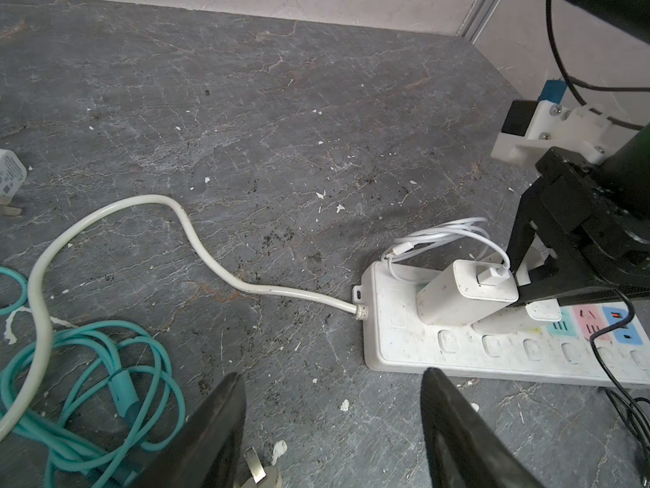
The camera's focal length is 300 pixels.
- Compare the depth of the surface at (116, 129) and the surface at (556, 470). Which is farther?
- The surface at (116, 129).
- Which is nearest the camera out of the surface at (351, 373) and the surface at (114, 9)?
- The surface at (351, 373).
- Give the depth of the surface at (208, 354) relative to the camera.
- ~22.0 cm.
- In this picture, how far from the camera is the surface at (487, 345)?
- ~24.5 cm.
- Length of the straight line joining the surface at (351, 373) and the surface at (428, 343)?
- ~6.4 cm.
